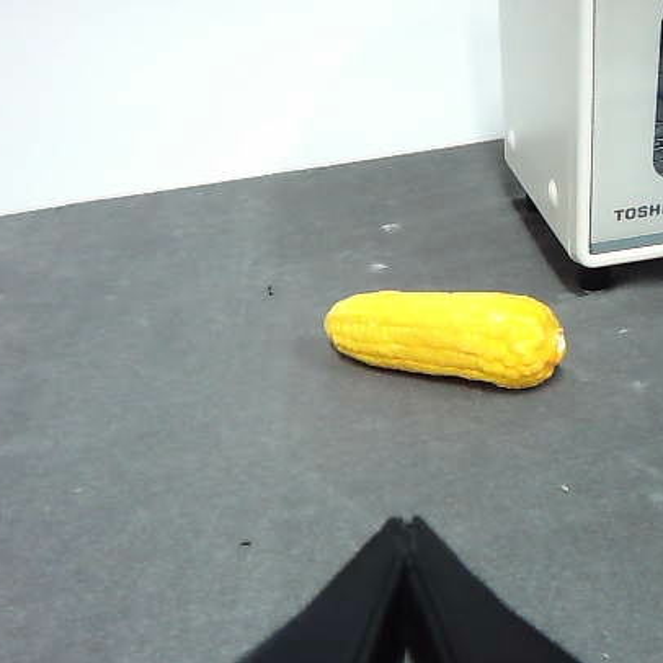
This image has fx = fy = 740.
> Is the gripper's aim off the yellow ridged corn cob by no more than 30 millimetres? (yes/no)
no
